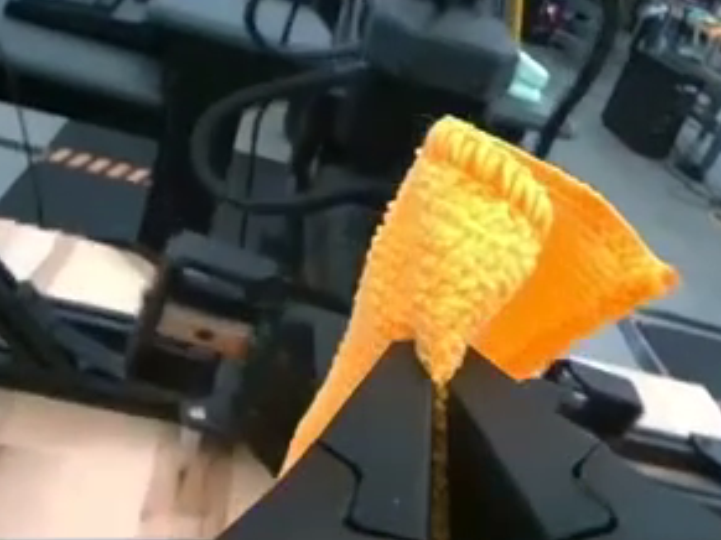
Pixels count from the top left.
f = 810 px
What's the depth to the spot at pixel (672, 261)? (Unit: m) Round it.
3.4
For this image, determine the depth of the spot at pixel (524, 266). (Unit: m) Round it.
0.1
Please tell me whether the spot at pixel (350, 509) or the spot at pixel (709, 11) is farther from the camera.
spot at pixel (709, 11)
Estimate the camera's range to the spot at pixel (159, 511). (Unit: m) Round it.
0.4
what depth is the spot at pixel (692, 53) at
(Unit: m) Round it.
4.5
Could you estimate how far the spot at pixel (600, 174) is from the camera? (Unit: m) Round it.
4.1
